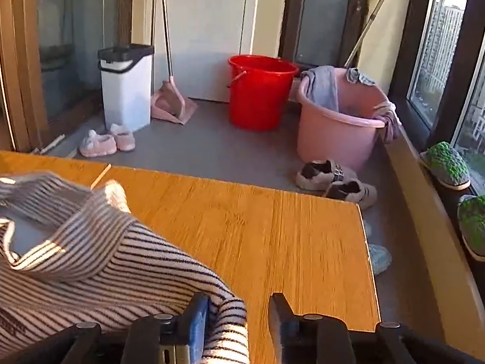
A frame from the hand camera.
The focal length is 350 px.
**Getting the red bucket located at (261, 80) to the pink tub located at (345, 138) means moving it which way on screen, right or left?**
right

**Fingers open to 20 cm. Is the red bucket located at (261, 80) narrow enough for them?**
no

**Is the white bin located at (125, 66) down or up from the pink tub located at (345, 138), going by the image?**
up

**Moving the red bucket located at (261, 80) toward the white bin located at (125, 66): is that a move to the left or to the right in this view?**
left

**If the robot picked up the pink tub located at (345, 138), which way would it have to carry it in the image to reach the red bucket located at (261, 80), down or up?**
up

